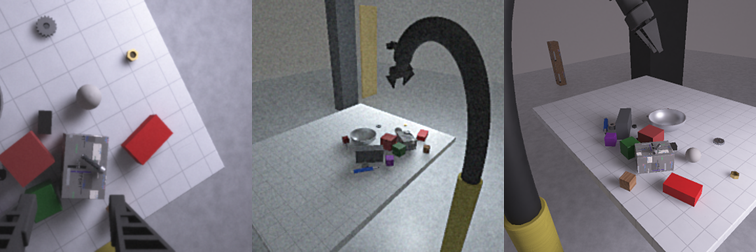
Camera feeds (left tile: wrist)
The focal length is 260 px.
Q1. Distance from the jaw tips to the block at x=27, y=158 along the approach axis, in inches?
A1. 7.7 inches

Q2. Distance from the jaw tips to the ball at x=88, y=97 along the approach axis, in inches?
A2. 10.6 inches

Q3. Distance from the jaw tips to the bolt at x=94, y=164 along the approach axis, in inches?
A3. 8.0 inches

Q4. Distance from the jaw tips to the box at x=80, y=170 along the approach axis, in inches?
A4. 8.0 inches

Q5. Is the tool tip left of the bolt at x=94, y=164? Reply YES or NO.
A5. YES

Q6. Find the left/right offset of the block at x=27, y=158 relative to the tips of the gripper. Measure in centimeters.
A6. Left 8.5 centimeters

